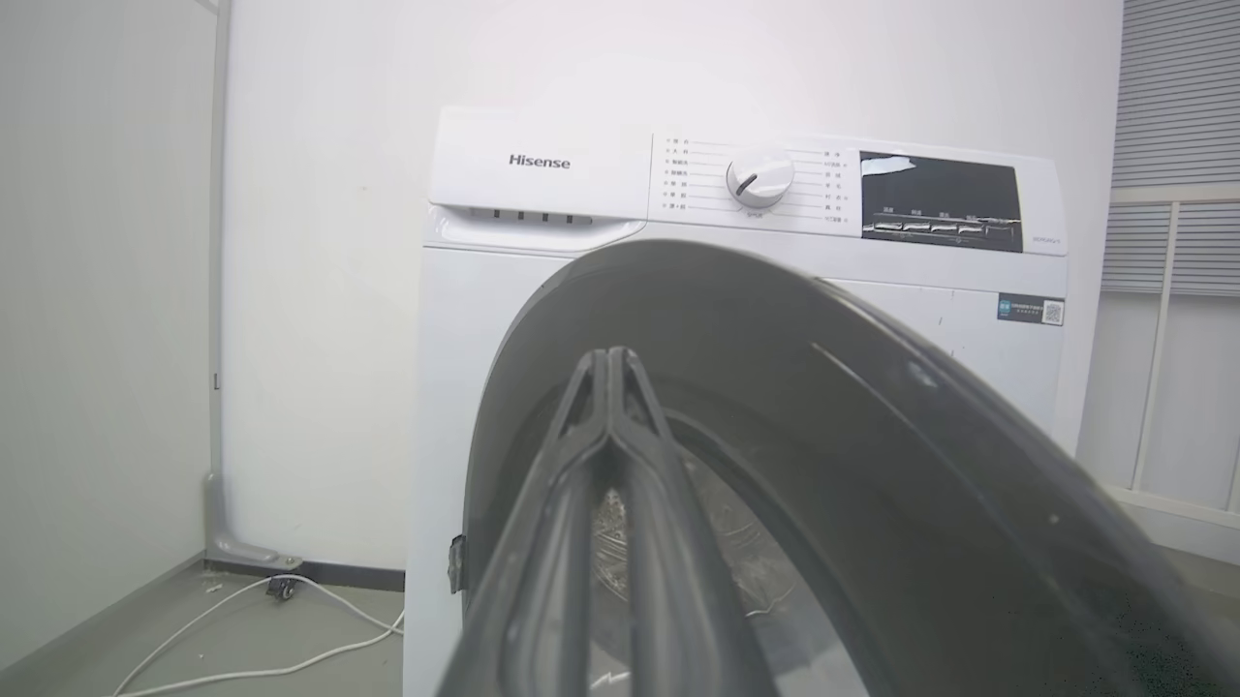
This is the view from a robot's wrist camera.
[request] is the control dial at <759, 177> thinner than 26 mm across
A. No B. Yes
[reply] A
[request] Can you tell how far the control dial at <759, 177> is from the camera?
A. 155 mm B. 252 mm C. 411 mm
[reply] C
